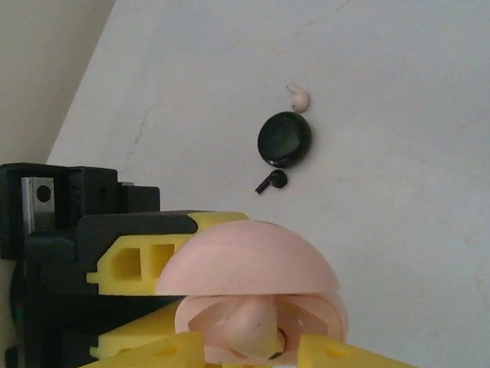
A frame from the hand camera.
Sweeping upward from the bottom border of the picture, would the lid at x=247, y=260 be reached before the black stemmed bud at x=272, y=181? Format: JSON
Answer: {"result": "yes"}
Ranking the objects by how close they appear to the image's bottom edge, closest first, does the round black disc at x=284, y=140 rank above the lid at x=247, y=260? Format: JSON
Answer: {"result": "no"}
